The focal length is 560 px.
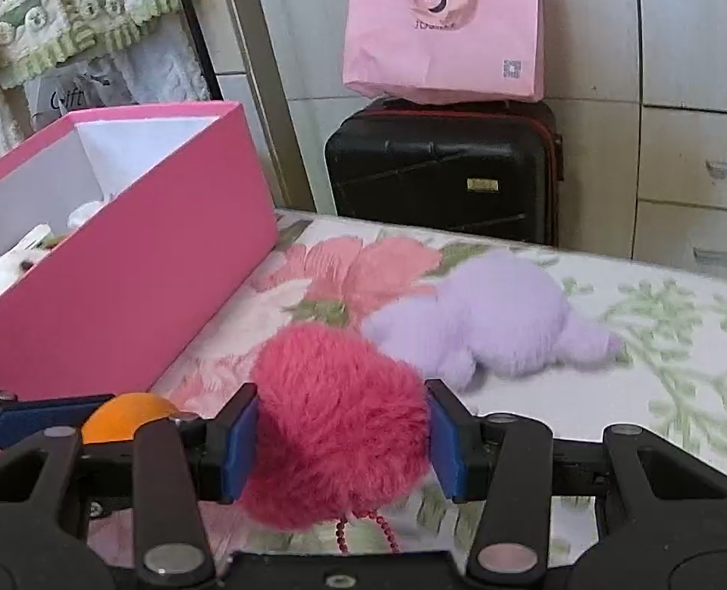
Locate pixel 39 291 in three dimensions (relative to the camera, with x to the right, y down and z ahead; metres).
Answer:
(-0.152, 0.000, 0.235)

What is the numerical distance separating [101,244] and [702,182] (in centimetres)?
97.4

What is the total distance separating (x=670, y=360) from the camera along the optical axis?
265 millimetres

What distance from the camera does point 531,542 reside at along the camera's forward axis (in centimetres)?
6.1

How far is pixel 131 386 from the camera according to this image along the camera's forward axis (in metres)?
0.301

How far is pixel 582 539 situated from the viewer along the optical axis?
0.202 metres

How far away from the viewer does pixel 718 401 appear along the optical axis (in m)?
0.238

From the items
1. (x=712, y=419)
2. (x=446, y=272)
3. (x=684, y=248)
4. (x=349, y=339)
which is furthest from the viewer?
(x=684, y=248)

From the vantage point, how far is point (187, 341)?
1.118ft

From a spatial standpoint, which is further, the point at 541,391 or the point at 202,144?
the point at 202,144

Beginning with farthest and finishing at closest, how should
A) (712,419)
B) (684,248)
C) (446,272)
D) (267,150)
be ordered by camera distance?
(267,150) > (684,248) > (446,272) > (712,419)

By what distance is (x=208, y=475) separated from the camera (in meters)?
0.100

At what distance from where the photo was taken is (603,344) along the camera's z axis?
0.879ft

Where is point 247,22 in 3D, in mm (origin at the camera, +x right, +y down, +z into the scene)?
(-270, -643, 1205)

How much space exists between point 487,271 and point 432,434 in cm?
16.3

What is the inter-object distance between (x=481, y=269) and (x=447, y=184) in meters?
0.576

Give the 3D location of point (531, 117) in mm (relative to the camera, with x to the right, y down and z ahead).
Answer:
(265, -276, 830)

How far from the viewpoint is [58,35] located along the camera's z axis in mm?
936

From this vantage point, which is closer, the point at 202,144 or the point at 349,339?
the point at 349,339

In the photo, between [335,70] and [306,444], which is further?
[335,70]

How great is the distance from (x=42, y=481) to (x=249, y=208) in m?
0.319

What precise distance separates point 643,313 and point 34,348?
322 millimetres

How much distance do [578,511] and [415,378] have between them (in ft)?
0.405
